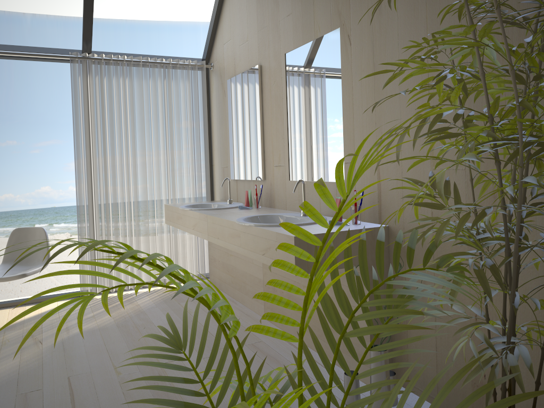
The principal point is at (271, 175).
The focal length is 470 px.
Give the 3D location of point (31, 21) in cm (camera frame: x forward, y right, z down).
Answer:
(1306, -669, -428)

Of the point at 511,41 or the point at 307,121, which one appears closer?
the point at 511,41

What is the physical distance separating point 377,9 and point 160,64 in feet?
8.22

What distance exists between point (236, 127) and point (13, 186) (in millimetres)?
11233

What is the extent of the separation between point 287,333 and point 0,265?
3.55m

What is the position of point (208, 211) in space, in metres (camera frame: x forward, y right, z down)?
(3.41, -0.46, 0.26)

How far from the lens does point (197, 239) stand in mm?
4478

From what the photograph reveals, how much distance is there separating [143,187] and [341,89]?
7.55 ft

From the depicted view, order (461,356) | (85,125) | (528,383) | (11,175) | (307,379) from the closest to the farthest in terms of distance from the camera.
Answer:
(307,379) → (528,383) → (461,356) → (85,125) → (11,175)

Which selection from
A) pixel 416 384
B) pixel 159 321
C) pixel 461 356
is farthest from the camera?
pixel 159 321

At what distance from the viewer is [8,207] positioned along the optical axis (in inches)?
506

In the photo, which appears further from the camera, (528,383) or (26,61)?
(26,61)

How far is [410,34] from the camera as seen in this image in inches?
83.6

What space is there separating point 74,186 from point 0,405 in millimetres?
12131

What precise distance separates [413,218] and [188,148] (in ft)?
8.92

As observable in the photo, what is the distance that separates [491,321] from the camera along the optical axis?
110cm

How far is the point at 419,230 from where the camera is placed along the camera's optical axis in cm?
212

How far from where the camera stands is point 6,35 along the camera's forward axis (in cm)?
1280

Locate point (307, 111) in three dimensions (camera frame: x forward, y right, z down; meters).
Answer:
(2.96, 0.23, -0.41)

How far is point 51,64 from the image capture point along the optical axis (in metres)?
13.3

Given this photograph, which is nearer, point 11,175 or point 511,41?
point 511,41

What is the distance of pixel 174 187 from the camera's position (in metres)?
4.35

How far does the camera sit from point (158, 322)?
3346mm
